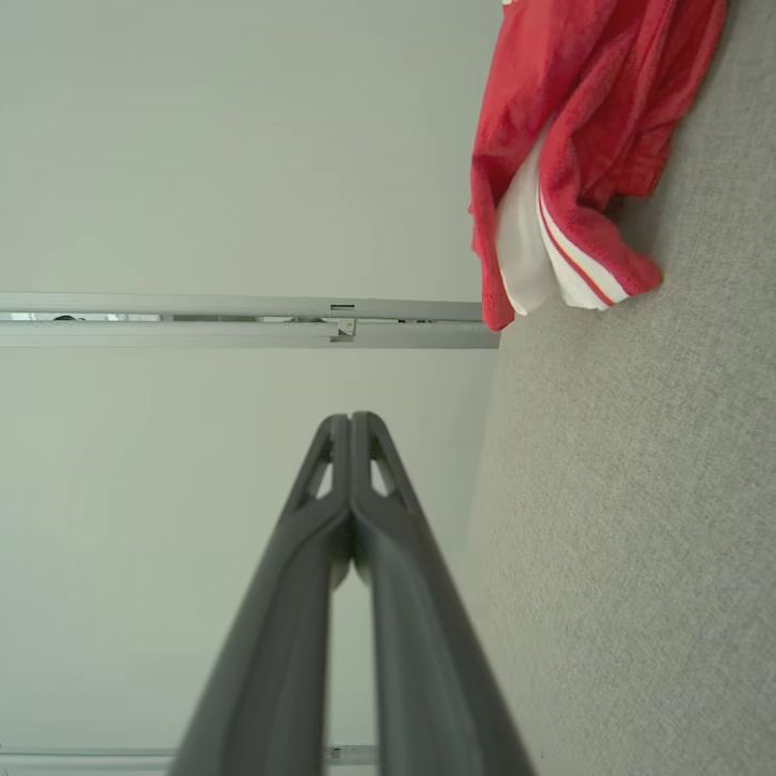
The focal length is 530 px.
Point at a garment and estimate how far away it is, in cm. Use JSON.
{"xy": [581, 150], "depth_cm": 21.8}
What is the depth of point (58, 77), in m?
0.635
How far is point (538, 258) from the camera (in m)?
0.246
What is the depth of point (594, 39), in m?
0.189
